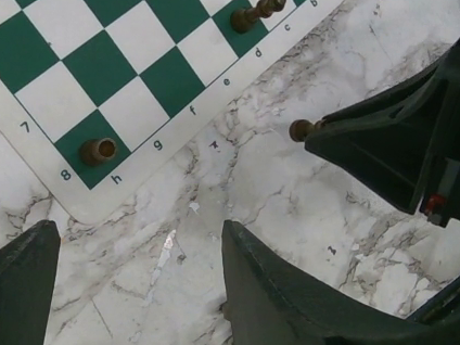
> What's the horizontal offset of the board at <69, 2> from the tool tip in this view? Tell me briefly.
Close to 4.9cm to the left.
> Would moving the gripper 9cm in its pointing direction leave it still before the board at <69, 2>? (Y/N)
Y
